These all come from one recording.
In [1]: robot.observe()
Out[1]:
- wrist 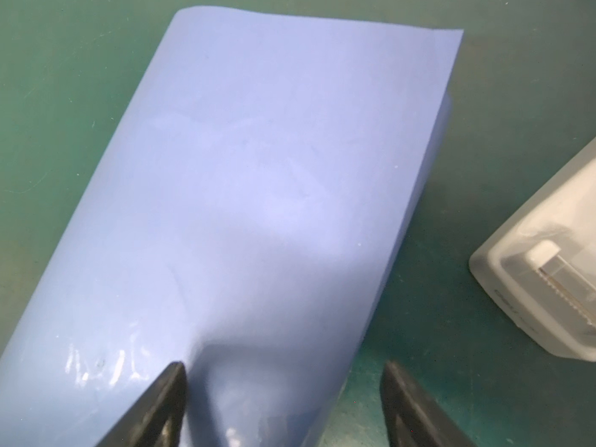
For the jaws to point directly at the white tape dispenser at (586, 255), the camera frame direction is up.
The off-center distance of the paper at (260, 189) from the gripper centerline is 0.006 m to the left.
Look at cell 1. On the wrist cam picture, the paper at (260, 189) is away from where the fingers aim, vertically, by 0.047 m up.
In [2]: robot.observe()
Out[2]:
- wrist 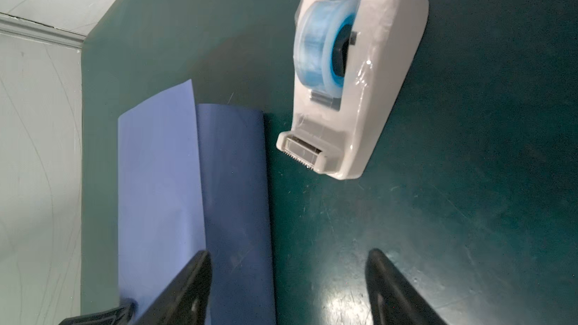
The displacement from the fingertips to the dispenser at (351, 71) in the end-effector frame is 0.035 m to the right, 0.057 m up and 0.061 m forward.
